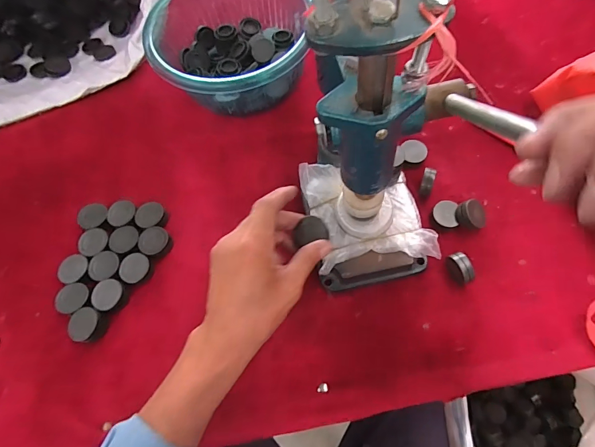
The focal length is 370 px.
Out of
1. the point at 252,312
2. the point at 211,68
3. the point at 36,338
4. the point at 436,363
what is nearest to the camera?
the point at 252,312

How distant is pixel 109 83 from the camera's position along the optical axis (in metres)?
0.536

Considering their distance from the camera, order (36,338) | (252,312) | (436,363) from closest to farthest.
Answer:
(252,312), (436,363), (36,338)

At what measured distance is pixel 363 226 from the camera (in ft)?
1.198

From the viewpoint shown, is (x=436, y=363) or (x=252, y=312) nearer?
(x=252, y=312)

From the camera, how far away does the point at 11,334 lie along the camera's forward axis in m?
0.421

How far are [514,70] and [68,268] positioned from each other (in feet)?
2.035

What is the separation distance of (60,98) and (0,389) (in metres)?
0.368

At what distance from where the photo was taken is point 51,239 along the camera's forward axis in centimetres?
44.8

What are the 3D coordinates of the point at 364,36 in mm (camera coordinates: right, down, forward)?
(33, -92, 176)

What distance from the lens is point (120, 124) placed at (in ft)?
1.731

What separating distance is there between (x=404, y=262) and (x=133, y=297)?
28.8 cm

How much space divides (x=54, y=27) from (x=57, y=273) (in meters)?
0.396

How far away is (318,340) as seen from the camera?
1.219 ft

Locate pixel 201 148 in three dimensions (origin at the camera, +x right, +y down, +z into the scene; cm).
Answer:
(-12.3, -9.9, 48.7)

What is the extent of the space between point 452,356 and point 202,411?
0.768 ft

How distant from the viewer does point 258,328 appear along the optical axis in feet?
0.976

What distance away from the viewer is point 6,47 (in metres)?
0.579

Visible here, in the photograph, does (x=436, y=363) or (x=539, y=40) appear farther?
(x=539, y=40)

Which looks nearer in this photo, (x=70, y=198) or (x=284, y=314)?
(x=284, y=314)

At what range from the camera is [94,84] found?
53.2 centimetres

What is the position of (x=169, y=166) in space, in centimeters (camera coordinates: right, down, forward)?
(-16.2, -7.4, 48.1)

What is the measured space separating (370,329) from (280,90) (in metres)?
0.311
